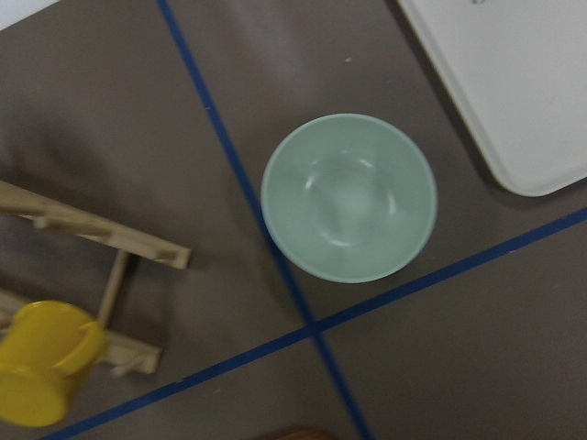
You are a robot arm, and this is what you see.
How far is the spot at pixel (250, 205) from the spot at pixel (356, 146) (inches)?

My estimate is 4.4 inches.

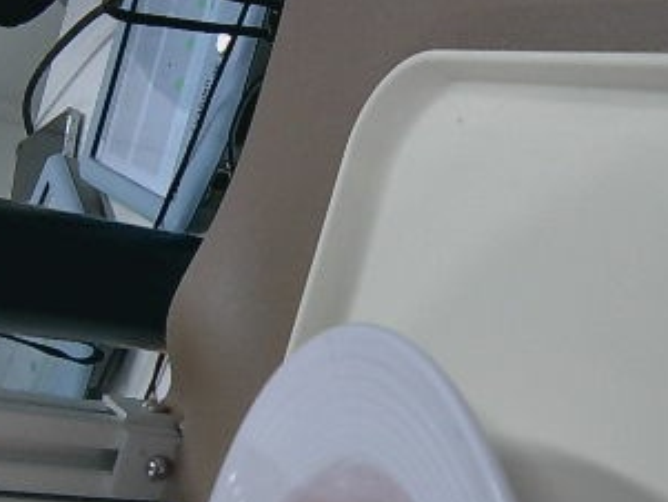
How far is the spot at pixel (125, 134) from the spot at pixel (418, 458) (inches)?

My estimate is 20.4 inches.

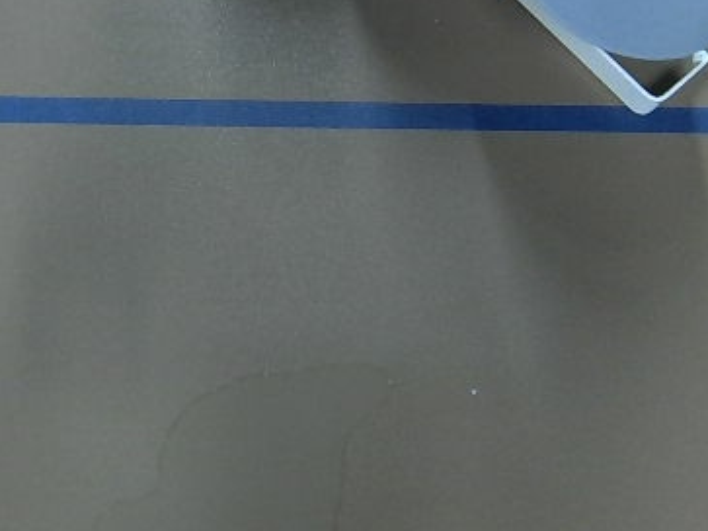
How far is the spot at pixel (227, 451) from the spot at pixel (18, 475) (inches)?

My estimate is 2.7 inches.

